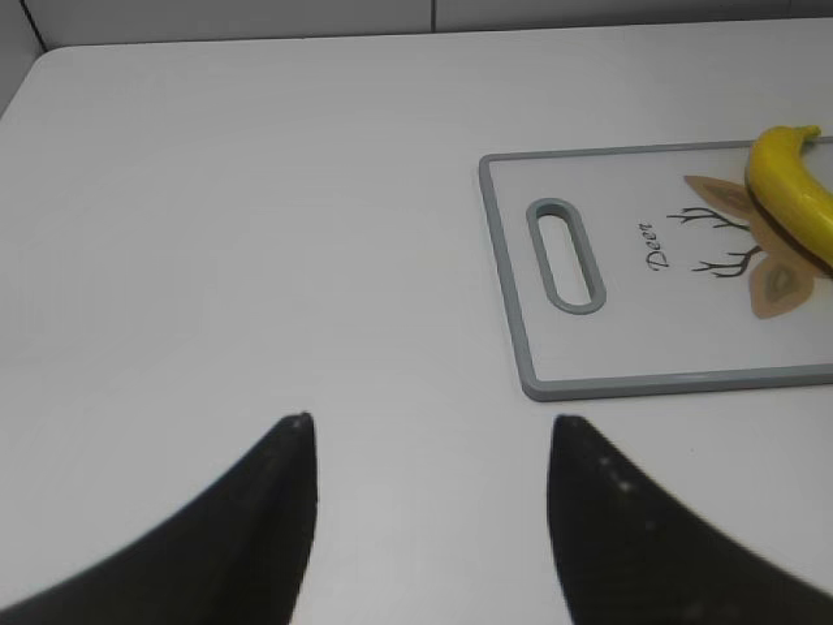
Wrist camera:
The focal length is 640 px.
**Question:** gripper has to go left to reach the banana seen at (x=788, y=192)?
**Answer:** no

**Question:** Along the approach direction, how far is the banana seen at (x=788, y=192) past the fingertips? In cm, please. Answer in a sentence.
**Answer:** Looking down the gripper's axis, the fingertips are behind the banana seen at (x=788, y=192) by 34.9 centimetres.

